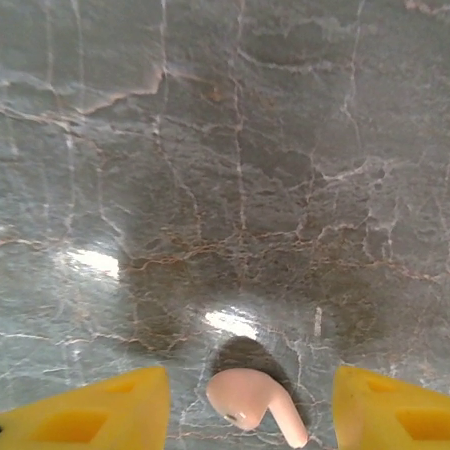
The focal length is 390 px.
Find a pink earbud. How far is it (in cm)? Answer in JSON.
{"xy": [247, 398], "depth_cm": 9.9}
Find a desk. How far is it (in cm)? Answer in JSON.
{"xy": [246, 150], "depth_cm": 8.2}
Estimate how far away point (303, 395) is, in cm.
10.6
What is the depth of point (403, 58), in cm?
7.5
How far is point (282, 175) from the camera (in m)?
0.084
